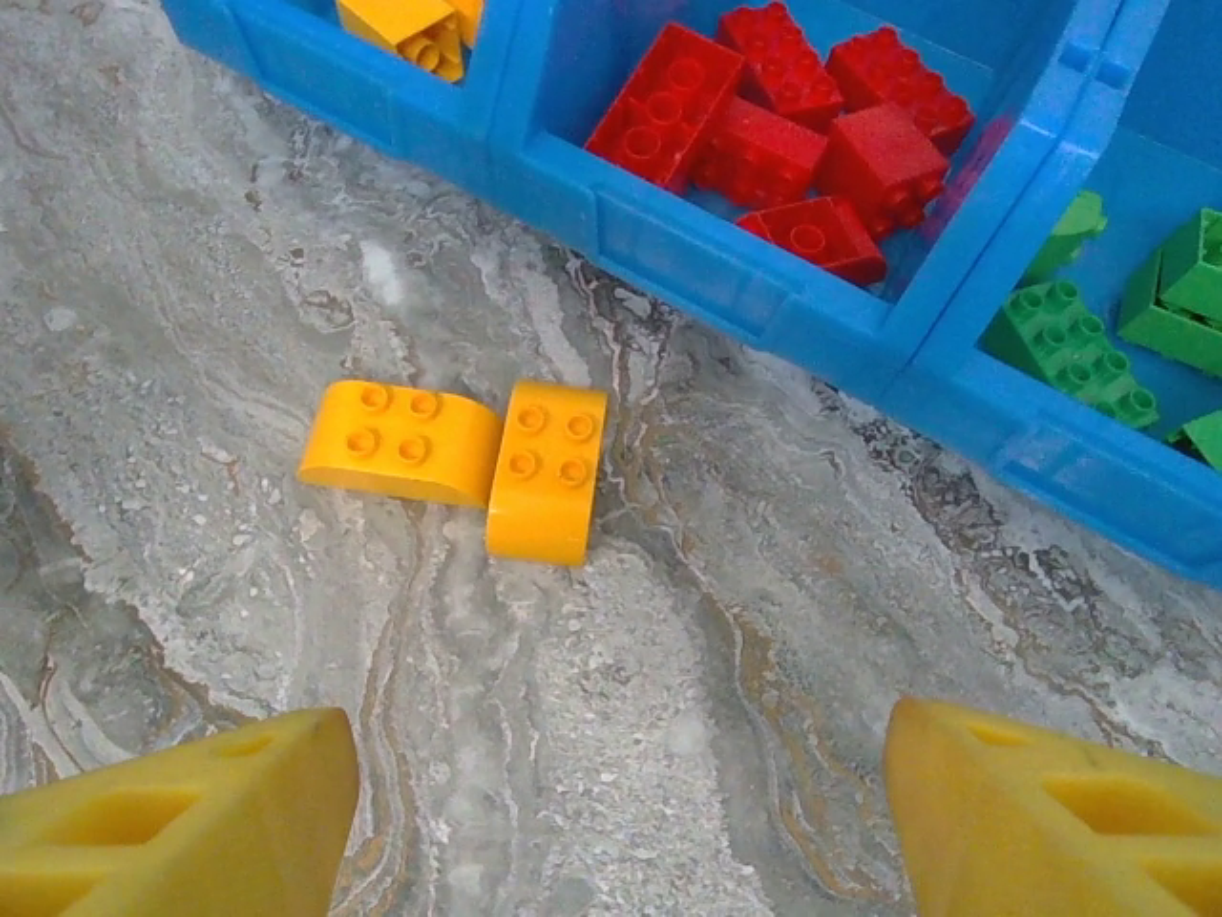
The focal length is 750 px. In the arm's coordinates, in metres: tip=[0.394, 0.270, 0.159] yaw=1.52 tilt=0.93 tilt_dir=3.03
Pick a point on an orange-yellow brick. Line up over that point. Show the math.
Orange-yellow brick: pixel (541, 507)
Where the gripper would land: (583, 804)
Gap right in the picture ≈ -0.014 m
Gap up in the picture ≈ 0.083 m
Picture right, in the arm's axes = (cos(yaw), sin(yaw)) = (cos(1.52), sin(1.52)) = (0.051, 0.999)
Picture up, in the arm's axes = (-sin(yaw), cos(yaw)) = (-0.999, 0.051)
Move = gap right × picture right + gap up × picture up = -0.014 × (0.051, 0.999) + 0.083 × (-0.999, 0.051) = (-0.084, -0.010) m
New position = tip + move = (0.394, 0.270) + (-0.084, -0.010) = (0.310, 0.260) m
Length of the move = √((-0.084)² + (-0.010)²) = 0.085 m
Lined up to begin with (within 0.02 m)? 0.085 ≥ 0.02, so no
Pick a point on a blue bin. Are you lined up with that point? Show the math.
Blue bin: pixel (1148, 153)
Where the gripper would land: (583, 804)
Gap right in the picture ≈ 0.253 m
Gap up in the picture ≈ 0.263 m
Picture right, in the arm's axes = (cos(yaw), sin(yaw)) = (cos(1.52), sin(1.52)) = (0.051, 0.999)
Picture up, in the arm's axes = (-sin(yaw), cos(yaw)) = (-0.999, 0.051)
Move = gap right × picture right + gap up × picture up = 0.253 × (0.051, 0.999) + 0.263 × (-0.999, 0.051) = (-0.250, 0.266) m
New position = tip + move = (0.394, 0.270) + (-0.250, 0.266) = (0.144, 0.536) m
Length of the move = √((-0.250)² + 0.266²) = 0.365 m
Lined up (within 0.02 m)? 0.365 ≥ 0.02, so no
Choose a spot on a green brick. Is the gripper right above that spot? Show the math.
Green brick: pixel (1180, 335)
Where the gripper would land: (583, 804)
Gap right in the picture ≈ 0.222 m
Gap up in the picture ≈ 0.155 m
Picture right, in the arm's axes = (cos(yaw), sin(yaw)) = (cos(1.52), sin(1.52)) = (0.051, 0.999)
Picture up, in the arm's axes = (-sin(yaw), cos(yaw)) = (-0.999, 0.051)
Move = gap right × picture right + gap up × picture up = 0.222 × (0.051, 0.999) + 0.155 × (-0.999, 0.051) = (-0.144, 0.230) m
New position = tip + move = (0.394, 0.270) + (-0.144, 0.230) = (0.250, 0.500) m
Length of the move = √((-0.144)² + 0.230²) = 0.271 m
Lined up (within 0.02 m)? 0.271 ≥ 0.02, so no
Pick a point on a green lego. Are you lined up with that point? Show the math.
Green lego: pixel (1045, 333)
Where the gripper would land: (583, 804)
Gap right in the picture ≈ 0.163 m
Gap up in the picture ≈ 0.148 m
Picture right, in the arm's axes = (cos(yaw), sin(yaw)) = (cos(1.52), sin(1.52)) = (0.051, 0.999)
Picture up, in the arm's axes = (-sin(yaw), cos(yaw)) = (-0.999, 0.051)
Move = gap right × picture right + gap up × picture up = 0.163 × (0.051, 0.999) + 0.148 × (-0.999, 0.051) = (-0.140, 0.170) m
New position = tip + move = (0.394, 0.270) + (-0.140, 0.170) = (0.254, 0.440) m
Length of the move = √((-0.140)² + 0.170²) = 0.220 m
Lined up (within 0.02 m)? 0.220 ≥ 0.02, so no
